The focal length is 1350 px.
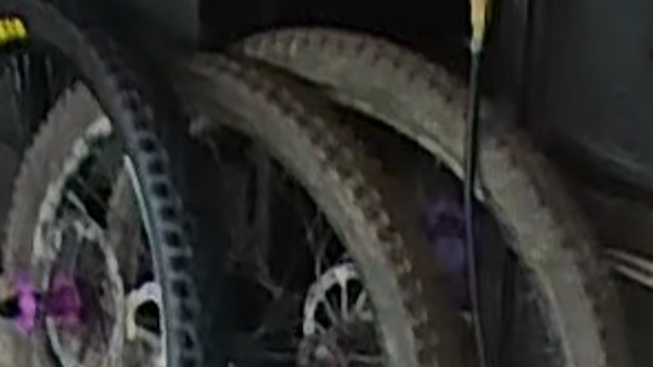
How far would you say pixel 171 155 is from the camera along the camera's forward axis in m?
1.309

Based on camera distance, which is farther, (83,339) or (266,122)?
(83,339)

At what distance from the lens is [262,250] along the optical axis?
4.766ft

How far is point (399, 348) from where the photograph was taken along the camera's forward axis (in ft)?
3.896

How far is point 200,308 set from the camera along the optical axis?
123.1 centimetres

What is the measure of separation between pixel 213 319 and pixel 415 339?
0.196 metres

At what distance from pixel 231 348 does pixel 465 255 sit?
0.303 m

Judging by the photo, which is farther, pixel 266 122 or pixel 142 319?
pixel 142 319

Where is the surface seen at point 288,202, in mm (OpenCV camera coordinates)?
(-39, 20, 1388)

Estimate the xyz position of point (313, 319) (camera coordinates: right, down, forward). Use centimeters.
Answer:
(-1.4, 14.6, 144.5)

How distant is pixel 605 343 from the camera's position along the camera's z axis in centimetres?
116.7

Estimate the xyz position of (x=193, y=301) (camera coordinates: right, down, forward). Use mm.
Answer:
(-121, 108, 1226)

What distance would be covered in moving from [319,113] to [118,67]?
7.63 inches

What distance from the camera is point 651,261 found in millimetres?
1173

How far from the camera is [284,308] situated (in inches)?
56.50

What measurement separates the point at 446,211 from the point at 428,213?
0.076ft

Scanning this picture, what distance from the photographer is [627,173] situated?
1.221 meters

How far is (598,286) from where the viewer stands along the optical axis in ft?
3.822

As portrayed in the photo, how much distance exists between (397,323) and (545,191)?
6.85 inches

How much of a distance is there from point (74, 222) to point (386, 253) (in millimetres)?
476
